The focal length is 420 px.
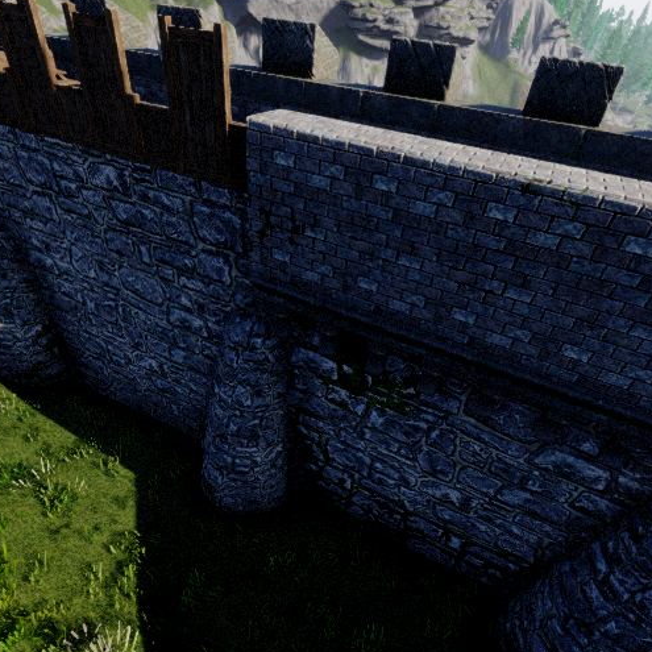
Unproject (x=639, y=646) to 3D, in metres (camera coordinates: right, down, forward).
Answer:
(4.98, 5.10, 6.35)

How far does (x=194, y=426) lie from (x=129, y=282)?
4590 millimetres

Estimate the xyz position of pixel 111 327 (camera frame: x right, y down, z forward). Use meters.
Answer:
(-5.97, 0.08, 11.63)

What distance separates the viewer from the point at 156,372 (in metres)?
11.7

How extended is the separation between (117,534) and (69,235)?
730 centimetres

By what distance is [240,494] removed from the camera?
32.2 feet

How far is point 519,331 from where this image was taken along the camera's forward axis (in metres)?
5.85

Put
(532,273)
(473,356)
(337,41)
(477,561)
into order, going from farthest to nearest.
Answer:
(337,41)
(477,561)
(473,356)
(532,273)

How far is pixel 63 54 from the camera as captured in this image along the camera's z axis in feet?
40.4

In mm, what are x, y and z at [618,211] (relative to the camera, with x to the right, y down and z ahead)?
(3147, -1210, 4738)

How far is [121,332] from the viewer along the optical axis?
37.8 ft

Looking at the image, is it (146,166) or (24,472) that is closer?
(146,166)

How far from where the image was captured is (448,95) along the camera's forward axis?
29.3 feet

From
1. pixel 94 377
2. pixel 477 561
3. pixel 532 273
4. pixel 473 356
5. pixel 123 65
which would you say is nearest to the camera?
pixel 532 273

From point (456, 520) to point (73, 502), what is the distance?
9159 millimetres

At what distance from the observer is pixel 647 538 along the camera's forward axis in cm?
633

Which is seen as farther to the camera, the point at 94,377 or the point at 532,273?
the point at 94,377

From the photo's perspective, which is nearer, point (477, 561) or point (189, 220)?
point (189, 220)

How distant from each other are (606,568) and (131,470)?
10.8 metres

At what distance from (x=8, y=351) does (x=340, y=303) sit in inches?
440

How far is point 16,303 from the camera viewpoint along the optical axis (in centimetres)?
1202

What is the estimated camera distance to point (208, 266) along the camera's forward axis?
874 centimetres

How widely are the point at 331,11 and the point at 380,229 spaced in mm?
90309
